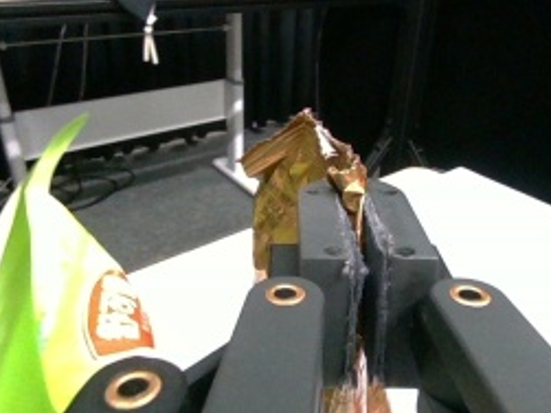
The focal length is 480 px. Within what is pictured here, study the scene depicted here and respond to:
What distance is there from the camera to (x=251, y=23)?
2.055m

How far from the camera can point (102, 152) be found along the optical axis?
1982mm

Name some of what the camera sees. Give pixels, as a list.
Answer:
- crumpled brown foil (297, 174)

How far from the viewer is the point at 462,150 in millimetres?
1504

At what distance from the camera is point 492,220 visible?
0.429 metres

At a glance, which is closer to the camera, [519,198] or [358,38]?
[519,198]

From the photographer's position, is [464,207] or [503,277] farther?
[464,207]

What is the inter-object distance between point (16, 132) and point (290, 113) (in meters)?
1.346

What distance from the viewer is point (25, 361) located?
0.109m

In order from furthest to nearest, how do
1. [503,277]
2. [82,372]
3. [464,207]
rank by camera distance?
1. [464,207]
2. [503,277]
3. [82,372]

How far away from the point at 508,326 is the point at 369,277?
2.6 centimetres

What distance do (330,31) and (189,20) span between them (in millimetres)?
612

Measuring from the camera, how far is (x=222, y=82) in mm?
1775

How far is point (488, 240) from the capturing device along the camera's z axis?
402 mm

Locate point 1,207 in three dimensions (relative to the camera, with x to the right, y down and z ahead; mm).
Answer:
(-926, 2, 1667)

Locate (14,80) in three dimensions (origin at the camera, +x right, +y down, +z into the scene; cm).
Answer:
(-82.7, -40.3, 154.7)

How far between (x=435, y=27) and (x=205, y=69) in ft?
2.841

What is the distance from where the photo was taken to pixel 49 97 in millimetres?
1625
